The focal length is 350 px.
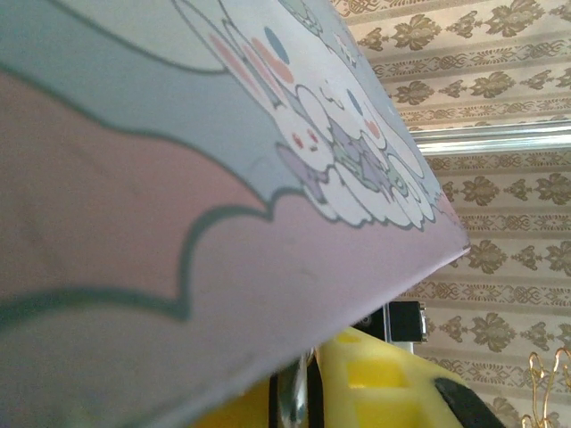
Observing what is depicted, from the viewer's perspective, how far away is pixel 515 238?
66.8cm

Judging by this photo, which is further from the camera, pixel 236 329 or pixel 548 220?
pixel 548 220

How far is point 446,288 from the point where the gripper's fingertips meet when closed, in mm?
662

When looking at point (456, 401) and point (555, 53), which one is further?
point (555, 53)

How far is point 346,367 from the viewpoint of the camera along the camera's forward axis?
0.07 m

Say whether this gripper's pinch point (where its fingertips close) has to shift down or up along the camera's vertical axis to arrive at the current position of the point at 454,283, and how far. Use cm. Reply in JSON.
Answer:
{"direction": "down", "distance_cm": 10.0}

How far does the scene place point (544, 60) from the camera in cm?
56.4

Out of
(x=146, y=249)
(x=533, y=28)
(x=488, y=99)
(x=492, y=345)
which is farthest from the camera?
(x=488, y=99)

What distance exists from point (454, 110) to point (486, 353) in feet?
1.53

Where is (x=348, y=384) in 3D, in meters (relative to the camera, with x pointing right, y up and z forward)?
(0.011, -0.032, 0.065)

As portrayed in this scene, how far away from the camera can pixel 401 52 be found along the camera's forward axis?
581mm

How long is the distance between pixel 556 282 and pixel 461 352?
0.21 m

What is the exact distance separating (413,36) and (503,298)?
490mm

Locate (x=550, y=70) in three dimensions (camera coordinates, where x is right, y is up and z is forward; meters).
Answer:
(0.442, 0.243, 0.582)

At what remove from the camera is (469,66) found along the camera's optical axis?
593mm

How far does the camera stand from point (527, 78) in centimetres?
60.1

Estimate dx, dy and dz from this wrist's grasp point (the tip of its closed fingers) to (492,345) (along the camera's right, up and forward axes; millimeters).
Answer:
(363, -200, 520)

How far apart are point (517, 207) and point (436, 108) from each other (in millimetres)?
256

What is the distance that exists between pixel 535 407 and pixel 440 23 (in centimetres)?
61.4

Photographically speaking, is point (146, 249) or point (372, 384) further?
point (372, 384)

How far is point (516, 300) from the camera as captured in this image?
630 mm

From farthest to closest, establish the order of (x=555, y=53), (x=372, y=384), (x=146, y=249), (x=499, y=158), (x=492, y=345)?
(x=499, y=158) → (x=492, y=345) → (x=555, y=53) → (x=372, y=384) → (x=146, y=249)

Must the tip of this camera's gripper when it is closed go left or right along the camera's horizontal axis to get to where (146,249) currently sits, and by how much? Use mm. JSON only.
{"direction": "left", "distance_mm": 18}

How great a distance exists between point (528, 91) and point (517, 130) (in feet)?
0.35

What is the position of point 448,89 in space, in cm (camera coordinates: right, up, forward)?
(30.0, 23.5, 64.8)

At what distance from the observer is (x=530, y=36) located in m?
0.53

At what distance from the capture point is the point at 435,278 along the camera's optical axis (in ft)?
2.24
